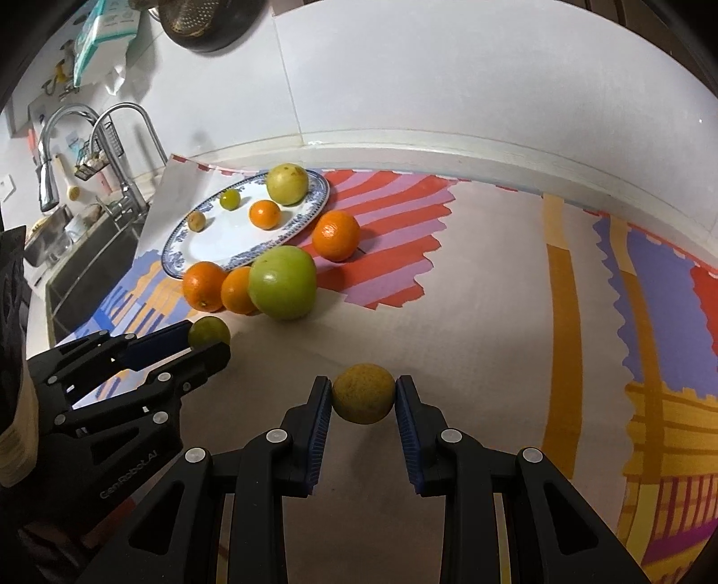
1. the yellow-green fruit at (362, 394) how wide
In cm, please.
About 2.6 cm.
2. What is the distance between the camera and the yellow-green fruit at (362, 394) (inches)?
Its depth is about 4.1 in.
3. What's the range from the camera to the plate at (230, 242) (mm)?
The depth is 271 mm.
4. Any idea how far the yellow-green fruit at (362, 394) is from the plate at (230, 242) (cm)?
24.4 cm
